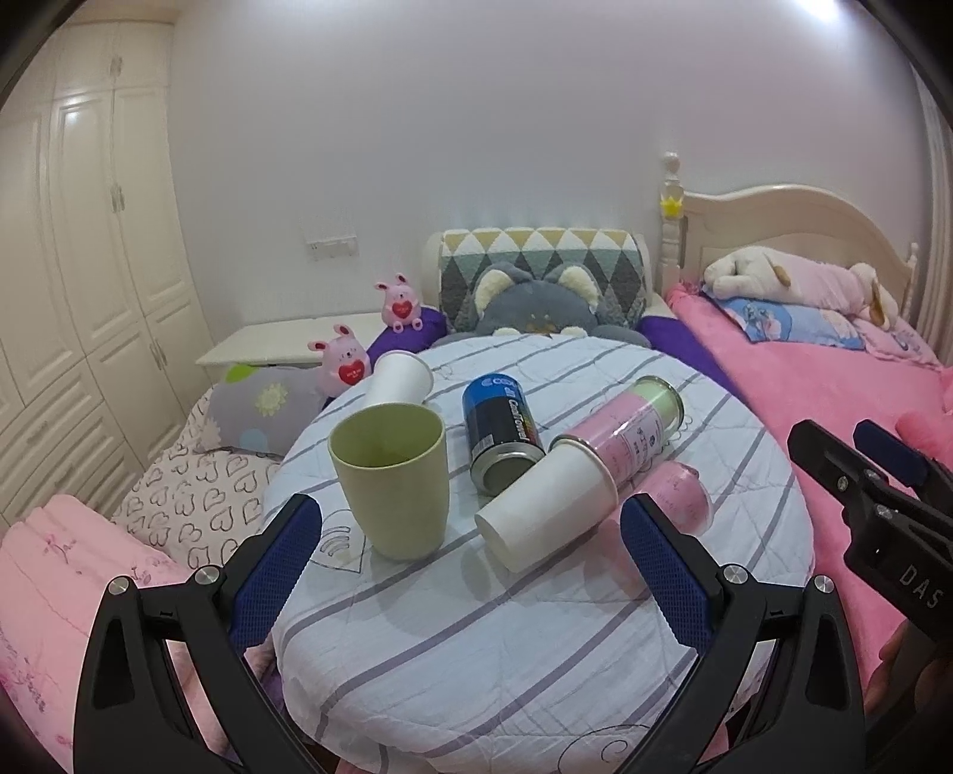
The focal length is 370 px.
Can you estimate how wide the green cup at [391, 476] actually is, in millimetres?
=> 70 millimetres
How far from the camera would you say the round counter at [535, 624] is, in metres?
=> 0.207 metres
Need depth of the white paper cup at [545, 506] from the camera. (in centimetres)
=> 23.2 centimetres
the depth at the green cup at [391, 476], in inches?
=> 8.1 inches
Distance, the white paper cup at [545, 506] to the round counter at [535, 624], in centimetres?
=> 8.3 centimetres
